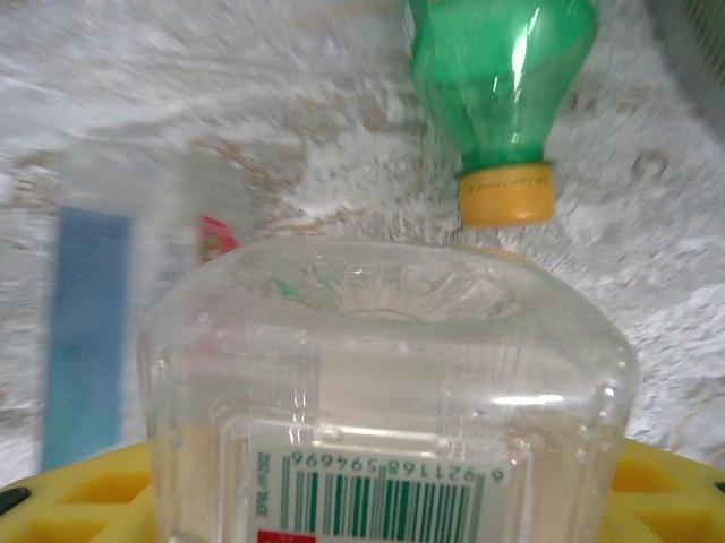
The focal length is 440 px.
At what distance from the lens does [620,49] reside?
0.576 feet

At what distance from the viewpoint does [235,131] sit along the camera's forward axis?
0.178m

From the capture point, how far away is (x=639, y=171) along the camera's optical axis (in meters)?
0.176

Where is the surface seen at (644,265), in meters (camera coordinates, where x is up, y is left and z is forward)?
(0.003, -0.112, 0.176)

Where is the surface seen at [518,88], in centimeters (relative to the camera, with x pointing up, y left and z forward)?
(5.5, -4.6, 13.1)

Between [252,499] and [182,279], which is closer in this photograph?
[252,499]

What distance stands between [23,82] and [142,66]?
4.9 cm

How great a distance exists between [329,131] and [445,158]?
48mm

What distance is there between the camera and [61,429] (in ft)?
0.580

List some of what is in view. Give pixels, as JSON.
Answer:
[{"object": "clear bottle", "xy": [385, 385]}]

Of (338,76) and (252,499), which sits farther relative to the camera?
(338,76)

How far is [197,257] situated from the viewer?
178 mm

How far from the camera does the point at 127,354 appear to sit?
179 millimetres

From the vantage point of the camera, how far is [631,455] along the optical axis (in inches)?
2.77

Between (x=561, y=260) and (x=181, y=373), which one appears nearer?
(x=181, y=373)

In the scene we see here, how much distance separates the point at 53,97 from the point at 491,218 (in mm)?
180

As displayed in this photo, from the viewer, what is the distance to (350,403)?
0.188 ft

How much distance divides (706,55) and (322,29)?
143 mm
